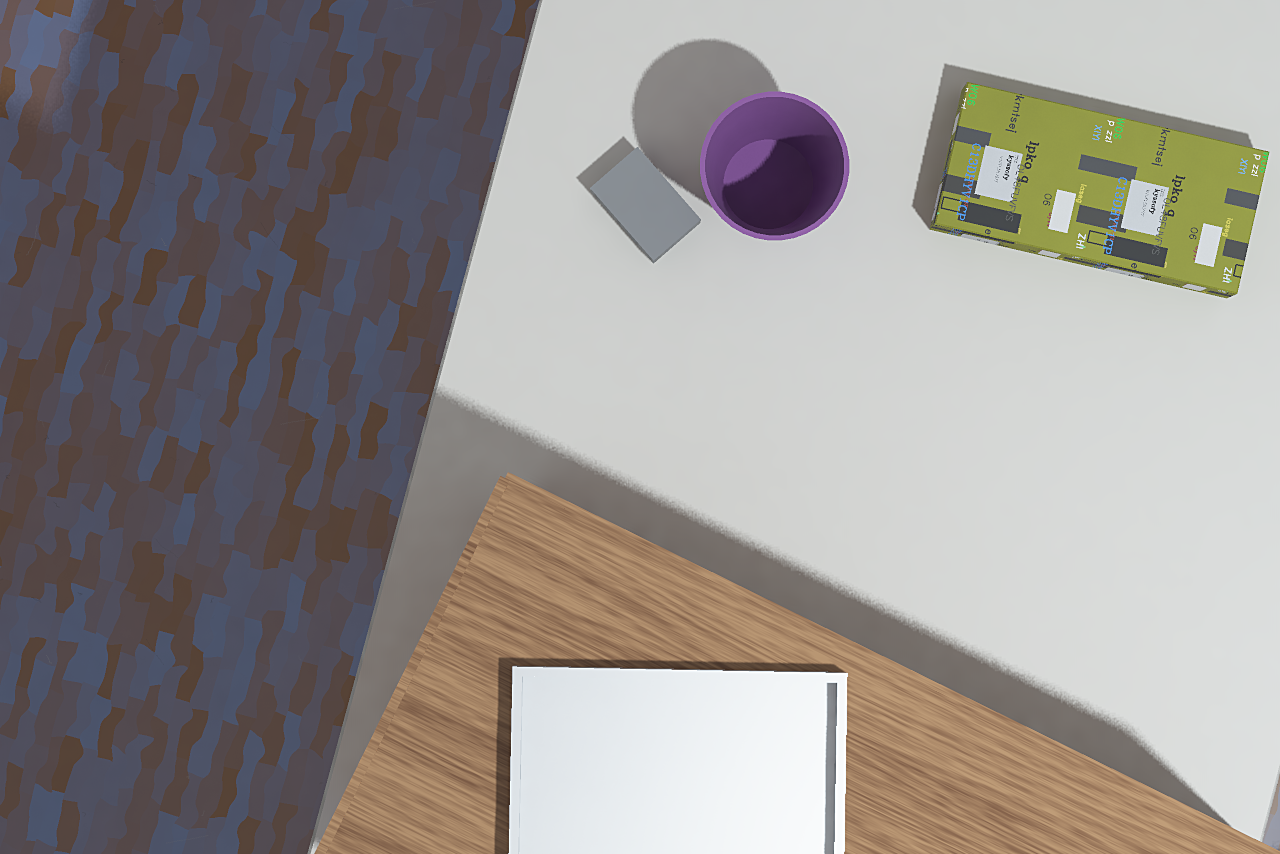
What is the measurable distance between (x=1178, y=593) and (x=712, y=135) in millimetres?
400

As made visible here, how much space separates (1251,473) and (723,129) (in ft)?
1.265

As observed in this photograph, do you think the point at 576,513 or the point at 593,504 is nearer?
the point at 576,513

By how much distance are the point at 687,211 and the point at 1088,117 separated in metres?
0.245

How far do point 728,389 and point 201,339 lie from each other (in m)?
0.930

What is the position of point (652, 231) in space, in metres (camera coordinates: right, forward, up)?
(0.007, 2.018, 0.117)

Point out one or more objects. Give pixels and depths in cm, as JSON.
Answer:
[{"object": "box", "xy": [1099, 190], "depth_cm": 200.2}]

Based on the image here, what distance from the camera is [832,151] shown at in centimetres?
196.5

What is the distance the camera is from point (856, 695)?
1.722 metres

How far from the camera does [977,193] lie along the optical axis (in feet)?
6.569

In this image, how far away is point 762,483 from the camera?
6.674 feet

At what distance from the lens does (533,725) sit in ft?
5.638

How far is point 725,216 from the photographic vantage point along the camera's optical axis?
6.357 ft

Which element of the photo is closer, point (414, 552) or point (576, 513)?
point (576, 513)

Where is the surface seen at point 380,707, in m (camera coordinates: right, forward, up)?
(-0.156, 2.030, -0.169)

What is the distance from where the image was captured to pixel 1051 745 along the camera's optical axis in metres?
1.721

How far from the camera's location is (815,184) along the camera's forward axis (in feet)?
6.656
